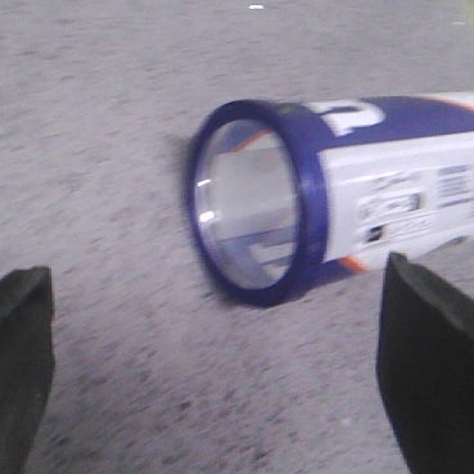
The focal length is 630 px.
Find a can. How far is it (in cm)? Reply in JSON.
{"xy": [306, 192], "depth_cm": 20.8}
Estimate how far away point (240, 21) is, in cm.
34.9
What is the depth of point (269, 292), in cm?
22.8
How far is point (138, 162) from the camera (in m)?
0.270
